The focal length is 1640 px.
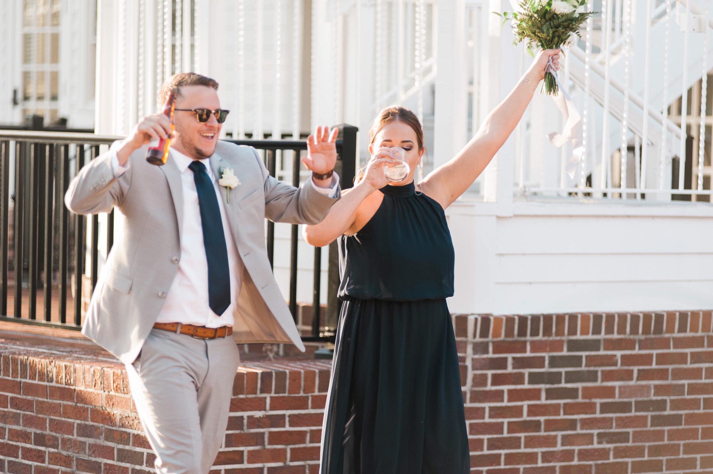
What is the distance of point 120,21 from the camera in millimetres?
10242

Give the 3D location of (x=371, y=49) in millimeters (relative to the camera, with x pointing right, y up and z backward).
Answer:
(115, 1427, -12497)

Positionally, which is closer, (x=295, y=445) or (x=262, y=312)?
(x=262, y=312)

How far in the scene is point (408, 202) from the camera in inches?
257

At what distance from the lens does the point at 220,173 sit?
616 centimetres

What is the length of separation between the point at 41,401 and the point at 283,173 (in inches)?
85.9

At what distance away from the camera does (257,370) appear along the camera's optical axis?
830cm

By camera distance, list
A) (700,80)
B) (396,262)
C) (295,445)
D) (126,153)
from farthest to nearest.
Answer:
(700,80), (295,445), (396,262), (126,153)

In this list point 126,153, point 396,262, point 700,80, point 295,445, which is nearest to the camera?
point 126,153

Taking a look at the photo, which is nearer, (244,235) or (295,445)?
(244,235)

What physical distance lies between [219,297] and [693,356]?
418 cm

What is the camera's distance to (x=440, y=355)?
643 centimetres

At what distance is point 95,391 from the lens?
8.38m

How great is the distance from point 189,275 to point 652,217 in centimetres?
401

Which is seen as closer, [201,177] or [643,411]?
[201,177]

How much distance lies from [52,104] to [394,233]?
38.9 ft

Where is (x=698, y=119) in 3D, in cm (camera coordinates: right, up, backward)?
(333, 115, -1602)

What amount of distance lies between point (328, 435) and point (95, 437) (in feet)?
7.61

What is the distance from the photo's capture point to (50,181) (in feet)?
31.2

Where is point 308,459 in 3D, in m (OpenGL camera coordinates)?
(-0.25, -1.15, -8.46)

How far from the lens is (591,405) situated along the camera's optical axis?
9013 millimetres

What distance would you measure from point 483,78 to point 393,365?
289 cm

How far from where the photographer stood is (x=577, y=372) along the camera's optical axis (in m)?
8.96
